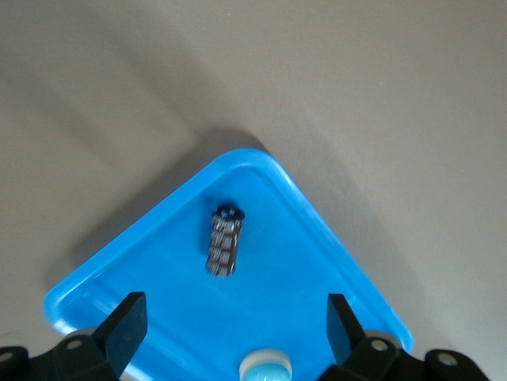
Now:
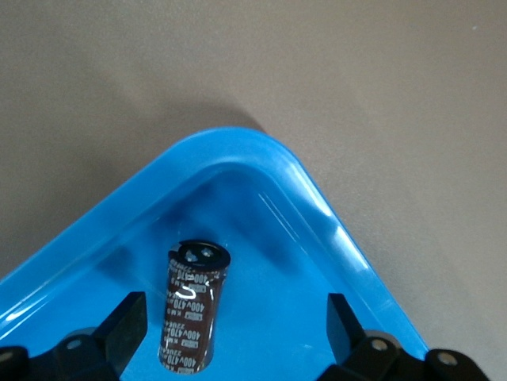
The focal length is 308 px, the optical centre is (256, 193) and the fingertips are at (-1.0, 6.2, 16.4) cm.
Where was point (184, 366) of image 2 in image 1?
[221, 272]
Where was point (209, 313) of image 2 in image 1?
[234, 244]
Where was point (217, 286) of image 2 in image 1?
[238, 230]
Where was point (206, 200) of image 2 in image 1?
[230, 183]
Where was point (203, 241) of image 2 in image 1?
[230, 205]
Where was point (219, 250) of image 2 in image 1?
[238, 210]
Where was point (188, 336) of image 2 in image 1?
[223, 256]
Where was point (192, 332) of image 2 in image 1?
[225, 254]
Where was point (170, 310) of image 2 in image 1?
[213, 243]
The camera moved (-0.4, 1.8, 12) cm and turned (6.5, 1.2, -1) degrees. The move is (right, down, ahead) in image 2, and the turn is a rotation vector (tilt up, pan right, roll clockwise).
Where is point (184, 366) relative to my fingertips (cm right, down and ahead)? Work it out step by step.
In image 1: (221, 272)
Lens distortion: small
Corrected for the turn = (221, 272) rotated by (-6.5, -1.2, 1) degrees = (211, 310)
Shift in y = 310 - 366 = -56 px
Pixels from centre = 310 - 193 = 117 px
Depth = (focal length * move down - pixels from centre * move ahead) / shift = (308 * 1.8 - 117 * 12) / (-56) = (554.4 - 1404) / (-56) = -849.6 / (-56) = 15.2 cm
Right of the camera = (x - centre x) * depth / focal length = (184 - 256) * 15.2 / 308 = -3.6 cm
Down from the camera = (y - centre y) * depth / focal length = (366 - 193) * 15.2 / 308 = 8.5 cm
From the fingertips = (right, down, depth) - fingertips = (-3.6, 8.5, 15.2) - (-1.0, 6.2, 16.4) = (-2.6, 2.3, -1.2) cm
Between the fingers? no
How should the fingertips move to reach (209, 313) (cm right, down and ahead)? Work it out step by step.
In image 1: (234, 244)
Lens distortion: small
Corrected for the turn = (234, 244) rotated by (-6.5, -1.2, 1) degrees = (226, 280)
Shift in y = 280 - 313 = -33 px
Pixels from centre = 280 - 193 = 87 px
Depth = (focal length * move down - pixels from centre * move ahead) / shift = (308 * 1.8 - 87 * 12) / (-33) = (554.4 - 1044) / (-33) = -489.6 / (-33) = 14.8 cm
Right of the camera = (x - centre x) * depth / focal length = (209 - 256) * 14.8 / 308 = -2.3 cm
Down from the camera = (y - centre y) * depth / focal length = (313 - 193) * 14.8 / 308 = 5.8 cm
From the fingertips = (right, down, depth) - fingertips = (-2.3, 5.8, 14.8) - (-1.0, 6.2, 16.4) = (-1.3, -0.4, -1.6) cm
Between the fingers? yes
